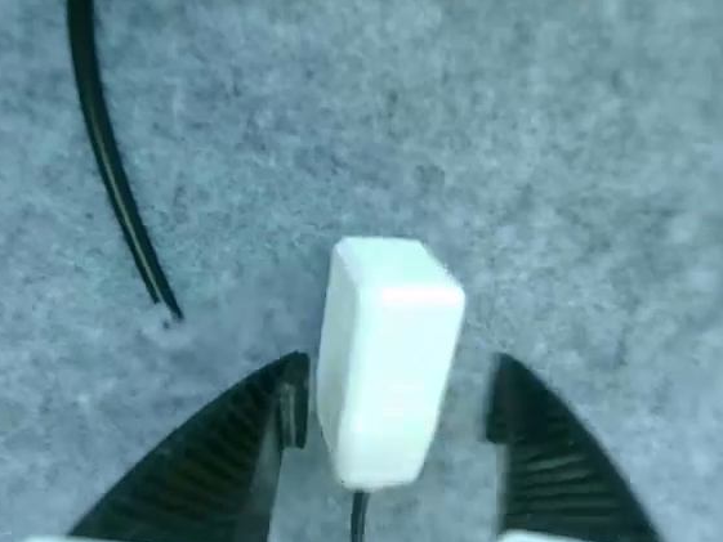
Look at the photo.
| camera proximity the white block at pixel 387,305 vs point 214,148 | white block at pixel 387,305 |
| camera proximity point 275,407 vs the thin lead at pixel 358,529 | point 275,407 |
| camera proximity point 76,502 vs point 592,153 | point 592,153 |
